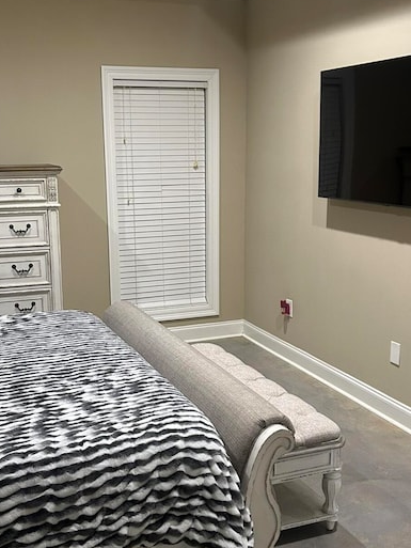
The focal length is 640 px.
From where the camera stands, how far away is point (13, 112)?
172 inches

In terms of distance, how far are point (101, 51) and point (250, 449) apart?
3.38 m

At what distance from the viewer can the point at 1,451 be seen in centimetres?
182

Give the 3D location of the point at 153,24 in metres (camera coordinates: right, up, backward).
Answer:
(-0.38, 1.79, -4.64)

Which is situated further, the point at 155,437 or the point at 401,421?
the point at 401,421

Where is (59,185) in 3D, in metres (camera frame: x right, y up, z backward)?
(-1.04, 0.63, -4.56)

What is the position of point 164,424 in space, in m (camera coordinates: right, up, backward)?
(-0.13, -0.47, -1.99)

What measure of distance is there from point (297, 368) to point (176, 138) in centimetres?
193

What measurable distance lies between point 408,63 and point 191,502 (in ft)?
8.03

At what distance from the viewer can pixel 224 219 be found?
5.15m

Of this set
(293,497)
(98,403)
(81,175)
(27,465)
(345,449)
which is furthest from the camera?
(81,175)

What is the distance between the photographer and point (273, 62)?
4629mm

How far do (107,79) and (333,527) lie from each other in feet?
10.9

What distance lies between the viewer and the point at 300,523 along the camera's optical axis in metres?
2.57

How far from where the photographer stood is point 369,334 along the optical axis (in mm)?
3818

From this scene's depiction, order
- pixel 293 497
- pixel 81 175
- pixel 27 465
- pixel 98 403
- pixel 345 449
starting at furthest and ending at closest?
pixel 81 175
pixel 345 449
pixel 293 497
pixel 98 403
pixel 27 465

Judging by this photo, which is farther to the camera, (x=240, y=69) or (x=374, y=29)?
(x=240, y=69)

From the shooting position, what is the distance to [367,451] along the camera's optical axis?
10.9 feet

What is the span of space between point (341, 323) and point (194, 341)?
5.00 feet

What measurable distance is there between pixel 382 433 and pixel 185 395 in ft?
5.24

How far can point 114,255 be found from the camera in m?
4.81

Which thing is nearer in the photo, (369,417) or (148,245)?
(369,417)

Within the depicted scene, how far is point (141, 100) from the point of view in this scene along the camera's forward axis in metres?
4.74
